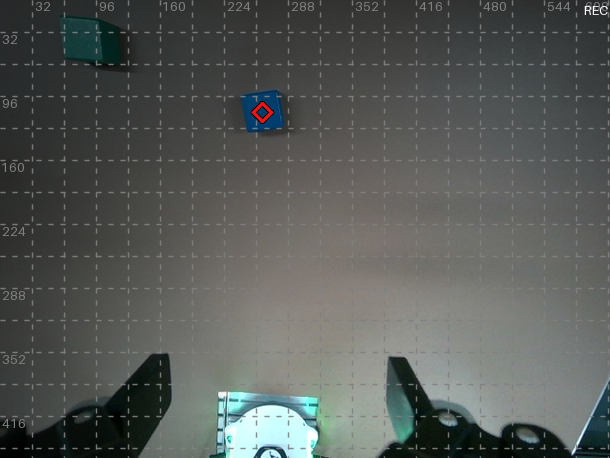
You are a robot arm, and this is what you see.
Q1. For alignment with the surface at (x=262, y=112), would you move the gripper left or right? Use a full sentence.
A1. Relative to my fingers, the surface at (x=262, y=112) is on my left.

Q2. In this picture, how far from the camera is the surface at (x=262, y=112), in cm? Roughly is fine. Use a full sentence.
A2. The surface at (x=262, y=112) sits 50 cm from the camera.

